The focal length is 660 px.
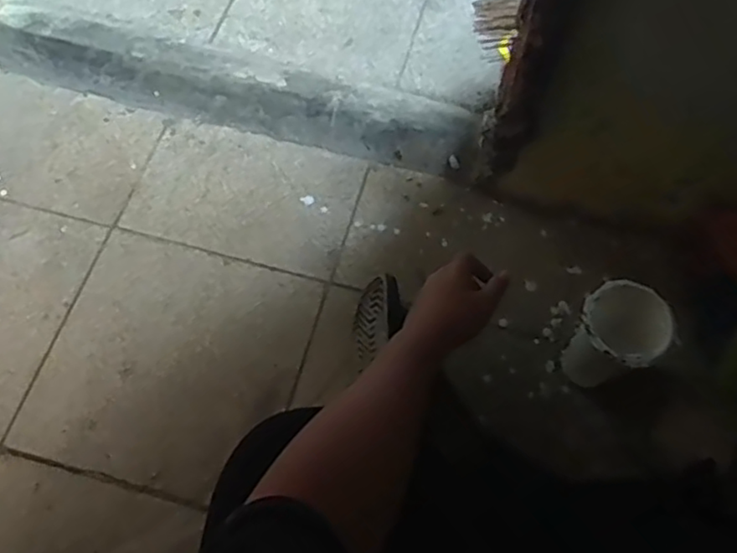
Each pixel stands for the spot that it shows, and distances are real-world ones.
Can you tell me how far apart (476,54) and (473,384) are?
1.763 ft

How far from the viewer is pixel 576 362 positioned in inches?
32.15

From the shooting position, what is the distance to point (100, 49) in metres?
1.012

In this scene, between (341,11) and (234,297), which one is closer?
(234,297)

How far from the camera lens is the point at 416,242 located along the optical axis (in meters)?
0.904

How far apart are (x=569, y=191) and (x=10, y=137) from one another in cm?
80.7

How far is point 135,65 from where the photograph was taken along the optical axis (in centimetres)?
99.9

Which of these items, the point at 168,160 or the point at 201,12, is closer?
the point at 168,160

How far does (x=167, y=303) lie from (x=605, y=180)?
0.595 metres

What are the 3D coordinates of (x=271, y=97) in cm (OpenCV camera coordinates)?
(-14.4, -26.7, 97.8)

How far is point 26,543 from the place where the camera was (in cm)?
72.3

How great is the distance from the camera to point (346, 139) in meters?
0.959

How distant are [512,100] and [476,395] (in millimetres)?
354

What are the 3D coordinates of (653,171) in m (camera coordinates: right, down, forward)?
(0.356, -0.131, 0.820)

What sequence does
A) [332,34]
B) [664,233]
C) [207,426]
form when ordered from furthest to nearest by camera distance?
[332,34]
[664,233]
[207,426]

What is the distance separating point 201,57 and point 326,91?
20.7cm

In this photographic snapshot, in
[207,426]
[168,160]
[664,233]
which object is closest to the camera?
[207,426]

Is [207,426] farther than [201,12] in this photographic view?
No

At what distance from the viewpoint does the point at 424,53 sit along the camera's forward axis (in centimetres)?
105.6

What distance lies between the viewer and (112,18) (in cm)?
107.0

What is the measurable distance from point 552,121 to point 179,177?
20.27 inches

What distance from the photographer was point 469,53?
1.052m

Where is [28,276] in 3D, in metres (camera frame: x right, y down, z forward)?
(-0.446, 0.001, 0.861)
